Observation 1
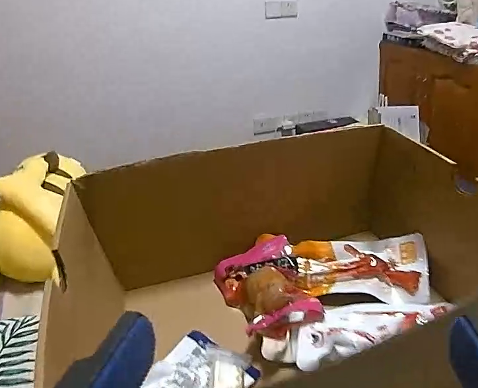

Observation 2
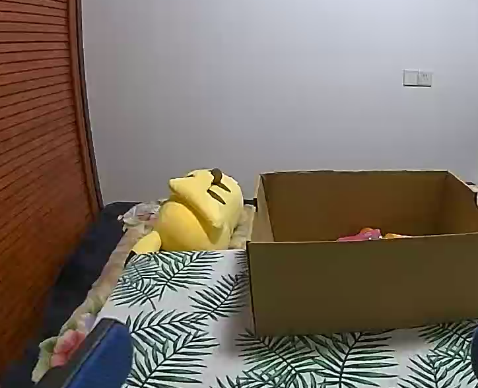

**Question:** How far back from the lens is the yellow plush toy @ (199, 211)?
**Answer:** approximately 111.1 cm

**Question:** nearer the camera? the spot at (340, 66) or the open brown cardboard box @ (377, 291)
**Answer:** the open brown cardboard box @ (377, 291)

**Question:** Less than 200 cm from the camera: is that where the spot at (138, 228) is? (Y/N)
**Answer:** Y

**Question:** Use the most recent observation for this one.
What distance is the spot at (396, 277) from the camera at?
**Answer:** approximately 39.6 cm

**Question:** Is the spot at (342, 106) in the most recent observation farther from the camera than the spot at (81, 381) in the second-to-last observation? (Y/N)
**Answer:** Y

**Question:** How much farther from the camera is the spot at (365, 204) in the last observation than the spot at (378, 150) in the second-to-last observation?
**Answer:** 21.9 cm

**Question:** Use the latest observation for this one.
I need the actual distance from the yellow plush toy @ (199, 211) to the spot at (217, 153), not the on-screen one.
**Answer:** approximately 118.5 cm

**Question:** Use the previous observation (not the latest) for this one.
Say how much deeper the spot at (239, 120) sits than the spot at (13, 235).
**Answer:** approximately 133.0 cm

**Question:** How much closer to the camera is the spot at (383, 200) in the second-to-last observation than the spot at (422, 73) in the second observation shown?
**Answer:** 161.8 cm

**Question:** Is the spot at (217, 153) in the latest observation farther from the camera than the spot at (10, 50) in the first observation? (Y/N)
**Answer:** Y

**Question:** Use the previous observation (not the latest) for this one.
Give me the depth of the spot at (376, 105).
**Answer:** approximately 223.9 cm

